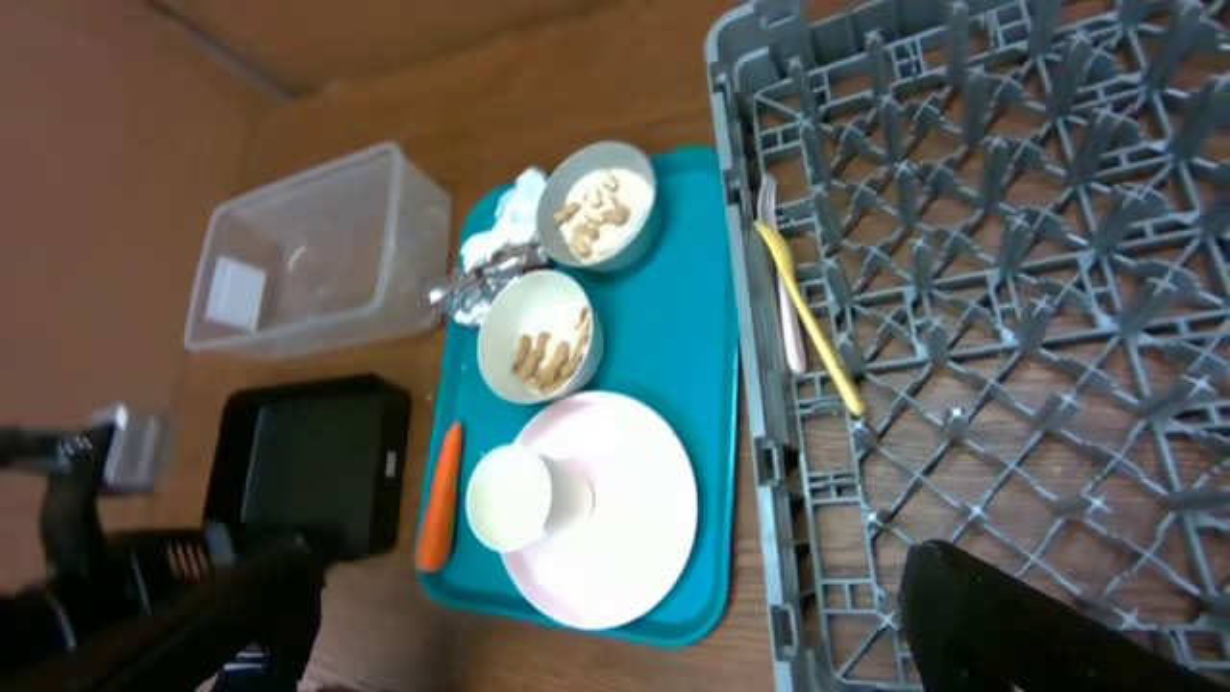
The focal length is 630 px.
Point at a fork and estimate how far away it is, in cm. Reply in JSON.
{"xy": [765, 198], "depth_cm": 48.9}
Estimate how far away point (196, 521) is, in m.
0.769
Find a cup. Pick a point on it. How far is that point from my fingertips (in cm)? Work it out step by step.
Where the fingertips would meet: pixel (608, 572), depth ≈ 9.5 cm
Cup: pixel (527, 493), depth ≈ 45.9 cm
Forward = object depth − fingertip depth = 45.9 − 9.5 = 36.4 cm
Right of the fingertips ≈ -6.0 cm
Down from the fingertips ≈ 7.6 cm
Total distance = √(forward² + right² + down²) = √(36.4² + (-6.0)² + 7.6²) = 37.7 cm
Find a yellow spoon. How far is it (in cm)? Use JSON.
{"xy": [775, 241], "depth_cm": 44.8}
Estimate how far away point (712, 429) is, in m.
0.496
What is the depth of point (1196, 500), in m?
0.339
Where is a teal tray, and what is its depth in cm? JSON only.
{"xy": [664, 300], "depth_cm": 54.8}
